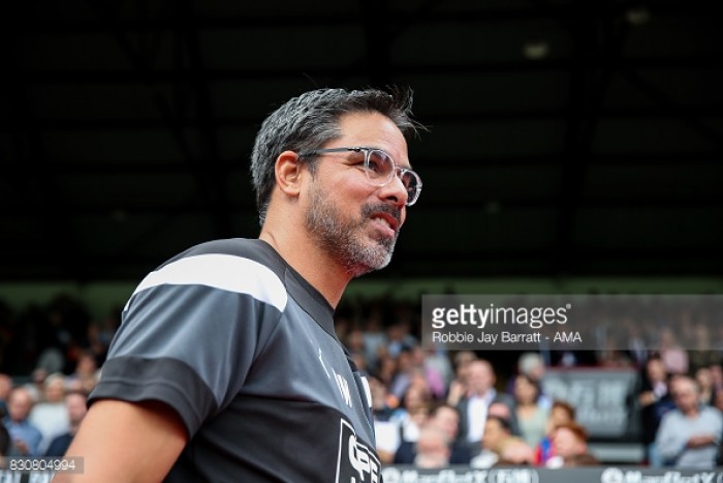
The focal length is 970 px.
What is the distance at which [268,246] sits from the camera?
70.7 inches

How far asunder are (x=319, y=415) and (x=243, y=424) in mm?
139

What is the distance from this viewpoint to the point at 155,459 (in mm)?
1349

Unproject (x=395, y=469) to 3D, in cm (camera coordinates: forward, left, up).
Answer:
(516, -18, -121)

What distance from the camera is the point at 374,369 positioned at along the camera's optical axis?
34.1ft

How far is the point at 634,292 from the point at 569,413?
29.3ft

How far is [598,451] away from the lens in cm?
661

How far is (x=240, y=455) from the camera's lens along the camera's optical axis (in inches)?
57.7

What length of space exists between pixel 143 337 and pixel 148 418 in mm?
121

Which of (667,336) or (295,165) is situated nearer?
(295,165)

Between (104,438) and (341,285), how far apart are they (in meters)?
0.70

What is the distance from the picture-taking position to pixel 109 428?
1.32 meters

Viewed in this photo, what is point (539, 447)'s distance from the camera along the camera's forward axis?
21.0 feet

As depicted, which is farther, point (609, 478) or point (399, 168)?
point (609, 478)

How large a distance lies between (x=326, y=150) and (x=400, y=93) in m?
0.39

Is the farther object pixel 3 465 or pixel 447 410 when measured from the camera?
pixel 447 410

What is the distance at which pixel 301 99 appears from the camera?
2.01 meters

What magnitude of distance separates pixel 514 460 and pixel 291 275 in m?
4.65

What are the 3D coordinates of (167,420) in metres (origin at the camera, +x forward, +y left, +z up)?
(1.35, 0.27, -0.25)

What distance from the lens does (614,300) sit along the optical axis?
7391 millimetres

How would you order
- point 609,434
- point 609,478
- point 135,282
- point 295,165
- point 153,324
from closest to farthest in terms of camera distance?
point 153,324, point 295,165, point 609,478, point 609,434, point 135,282

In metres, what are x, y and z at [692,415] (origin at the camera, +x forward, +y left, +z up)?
(6.92, -2.37, -1.24)

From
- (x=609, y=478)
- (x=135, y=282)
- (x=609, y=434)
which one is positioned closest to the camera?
(x=609, y=478)
